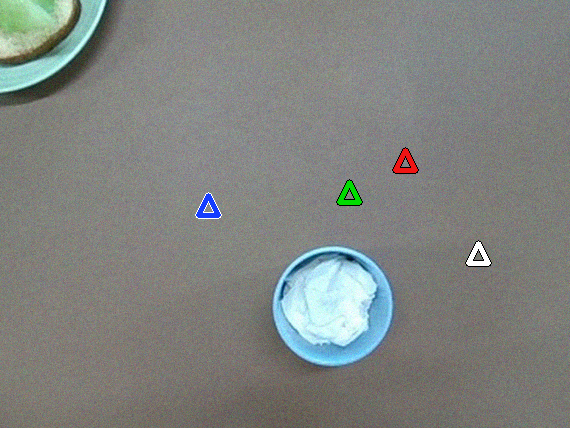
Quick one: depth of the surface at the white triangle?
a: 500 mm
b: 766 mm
a: 500 mm
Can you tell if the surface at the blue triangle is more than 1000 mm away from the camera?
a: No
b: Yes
a: No
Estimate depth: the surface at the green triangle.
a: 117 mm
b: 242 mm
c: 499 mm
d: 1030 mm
c: 499 mm
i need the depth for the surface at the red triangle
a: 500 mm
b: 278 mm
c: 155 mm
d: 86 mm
a: 500 mm
